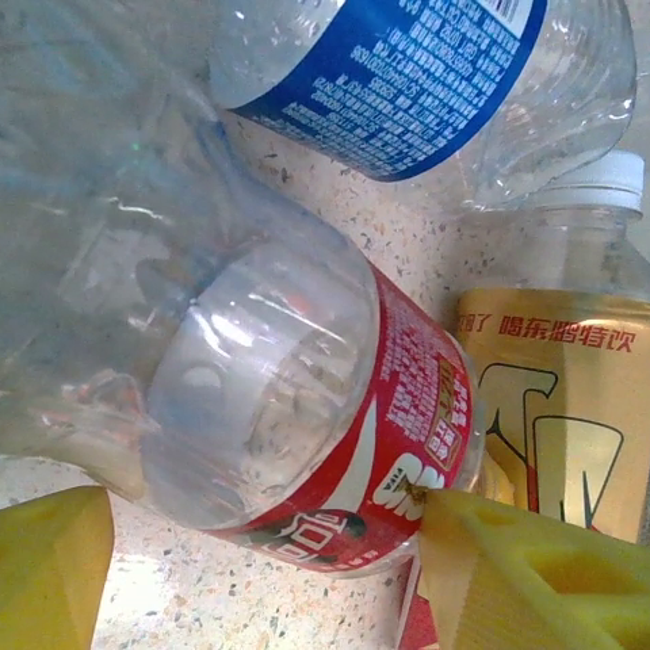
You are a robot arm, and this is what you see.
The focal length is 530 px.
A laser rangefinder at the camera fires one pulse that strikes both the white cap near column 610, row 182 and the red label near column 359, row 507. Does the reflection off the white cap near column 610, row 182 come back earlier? no
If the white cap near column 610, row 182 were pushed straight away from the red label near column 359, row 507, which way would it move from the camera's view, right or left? right
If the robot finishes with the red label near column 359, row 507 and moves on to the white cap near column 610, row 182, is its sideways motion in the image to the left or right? right
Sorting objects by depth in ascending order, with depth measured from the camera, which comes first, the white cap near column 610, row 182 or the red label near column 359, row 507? the red label
